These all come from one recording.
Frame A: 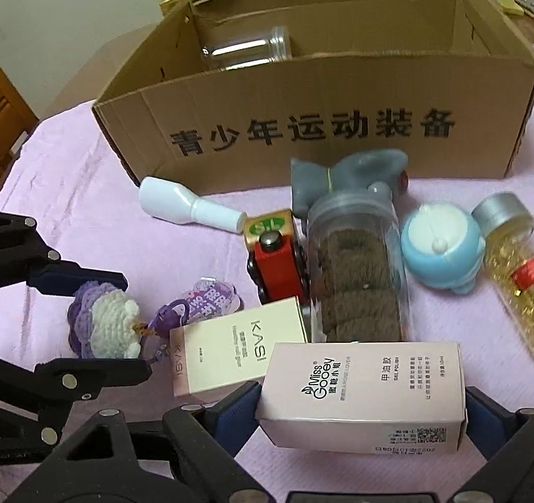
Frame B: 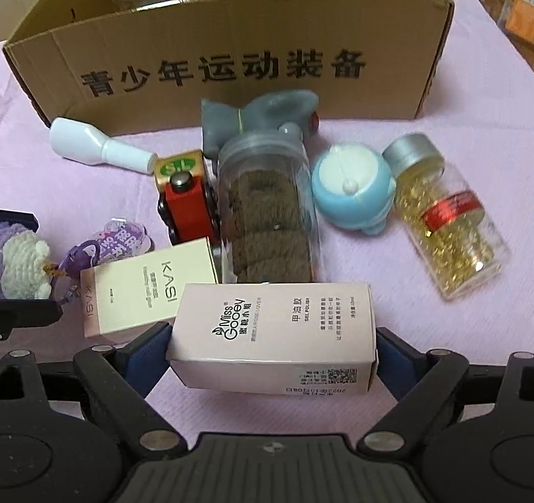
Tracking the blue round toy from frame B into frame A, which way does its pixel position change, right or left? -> Right
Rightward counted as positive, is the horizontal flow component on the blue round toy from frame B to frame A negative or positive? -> Positive
